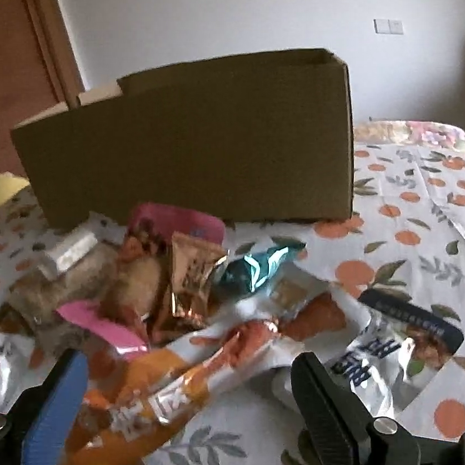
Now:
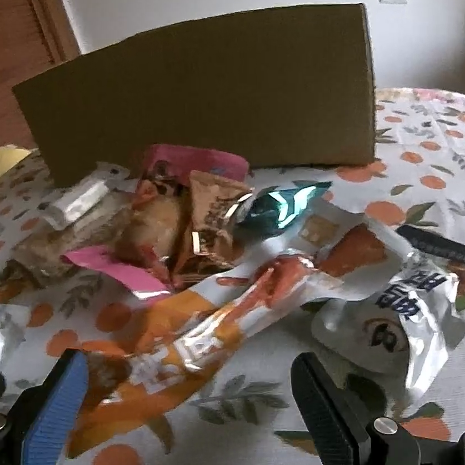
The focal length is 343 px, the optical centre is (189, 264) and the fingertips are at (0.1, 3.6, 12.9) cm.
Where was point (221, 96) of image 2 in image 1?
[207, 154]
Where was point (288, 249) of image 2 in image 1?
[257, 311]
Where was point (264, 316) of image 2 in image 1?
[229, 377]
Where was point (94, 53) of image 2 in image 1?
[89, 104]
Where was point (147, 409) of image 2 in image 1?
[124, 454]
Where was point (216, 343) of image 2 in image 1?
[185, 400]
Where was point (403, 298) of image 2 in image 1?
[356, 365]
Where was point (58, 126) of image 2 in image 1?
[53, 171]
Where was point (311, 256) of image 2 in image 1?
[277, 320]
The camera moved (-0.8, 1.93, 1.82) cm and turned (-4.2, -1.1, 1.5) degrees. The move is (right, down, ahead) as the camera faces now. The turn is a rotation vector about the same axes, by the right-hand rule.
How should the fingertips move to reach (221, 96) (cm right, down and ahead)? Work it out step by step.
Match in image 1: (207, 154)
Lens distortion: too large to triangulate
Depth by eye ≈ 22.7 cm
Right of the camera ≈ 2.4 cm
Down from the camera ≈ -12.2 cm
Offset = (right, down, depth) − fingertips = (2.4, -12.2, 22.7) − (0.1, 3.6, 12.9) = (2.3, -15.8, 9.8) cm
Is that point where the fingertips would close? no
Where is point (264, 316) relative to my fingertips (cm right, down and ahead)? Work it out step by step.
Match in image 1: (229, 377)
Lens distortion: too large to triangulate
Depth by eye ≈ 13.8 cm
Right of the camera = (x − centre x) × depth ÷ focal length = (264 − 189) × 13.8 ÷ 343 = 3.0 cm
Down from the camera = (y − centre y) × depth ÷ focal length = (316 − 264) × 13.8 ÷ 343 = 2.1 cm
Offset = (right, down, depth) − fingertips = (3.0, 2.1, 13.8) − (0.1, 3.6, 12.9) = (2.9, -1.5, 0.9) cm
Is that point where the fingertips would close? maybe
